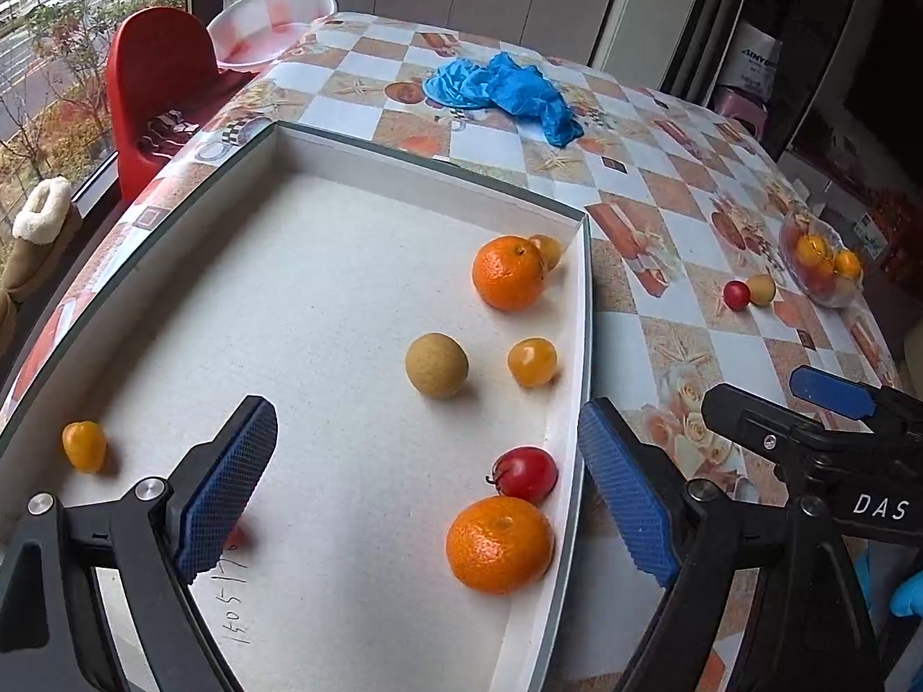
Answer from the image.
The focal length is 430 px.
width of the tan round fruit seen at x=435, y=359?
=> Around 2.7 cm, I'd say.
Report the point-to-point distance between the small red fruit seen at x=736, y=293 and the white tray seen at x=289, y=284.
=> Estimated: 30.5 cm.
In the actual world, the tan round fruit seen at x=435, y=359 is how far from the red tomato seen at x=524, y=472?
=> Roughly 5.7 cm.
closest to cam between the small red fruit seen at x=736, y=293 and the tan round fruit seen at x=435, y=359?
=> The tan round fruit, by the look of it.
